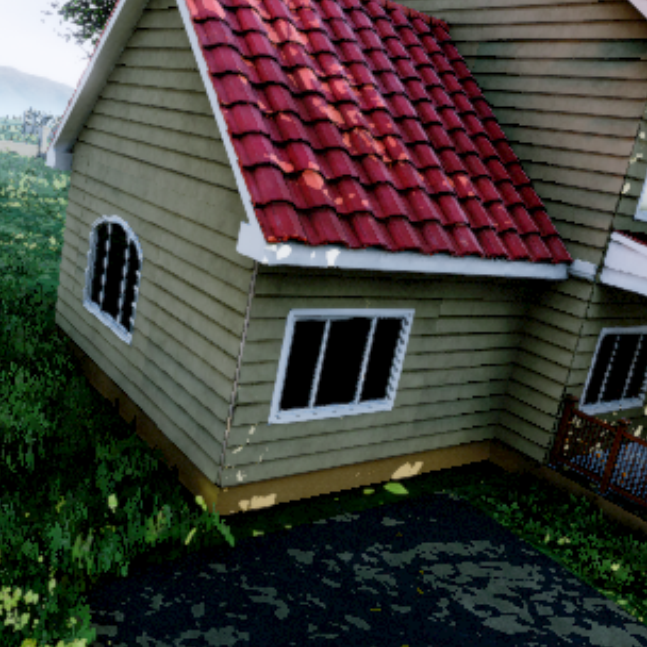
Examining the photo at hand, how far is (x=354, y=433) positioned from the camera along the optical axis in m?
8.83

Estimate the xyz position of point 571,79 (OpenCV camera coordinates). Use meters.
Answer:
(3.53, -3.51, 9.75)

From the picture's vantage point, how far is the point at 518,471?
10.5 meters

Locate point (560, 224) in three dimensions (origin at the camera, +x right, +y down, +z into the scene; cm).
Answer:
(341, -146, 993)

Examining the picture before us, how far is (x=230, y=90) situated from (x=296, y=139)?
87 cm

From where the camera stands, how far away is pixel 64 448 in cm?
830

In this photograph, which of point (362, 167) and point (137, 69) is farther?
point (137, 69)

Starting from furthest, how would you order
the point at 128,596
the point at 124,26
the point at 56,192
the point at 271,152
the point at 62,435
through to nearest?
the point at 56,192, the point at 124,26, the point at 62,435, the point at 271,152, the point at 128,596

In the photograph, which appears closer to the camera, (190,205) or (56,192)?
(190,205)

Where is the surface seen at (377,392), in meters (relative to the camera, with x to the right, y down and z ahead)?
(0.69, 0.88, 8.94)

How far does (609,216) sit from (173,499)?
22.2 ft

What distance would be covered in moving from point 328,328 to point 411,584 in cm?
291

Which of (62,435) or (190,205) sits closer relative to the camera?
(190,205)

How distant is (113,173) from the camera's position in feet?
32.8

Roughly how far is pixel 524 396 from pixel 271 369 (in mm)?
4613

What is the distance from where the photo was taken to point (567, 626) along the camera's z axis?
722cm

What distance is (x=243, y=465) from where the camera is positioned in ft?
25.7

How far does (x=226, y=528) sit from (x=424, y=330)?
359 centimetres

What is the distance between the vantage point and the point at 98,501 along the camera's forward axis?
7.90m

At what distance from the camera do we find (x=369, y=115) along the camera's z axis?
863 cm

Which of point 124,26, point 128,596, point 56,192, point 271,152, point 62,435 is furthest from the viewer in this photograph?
point 56,192

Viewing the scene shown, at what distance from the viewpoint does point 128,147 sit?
31.5ft

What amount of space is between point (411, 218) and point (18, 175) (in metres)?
28.0
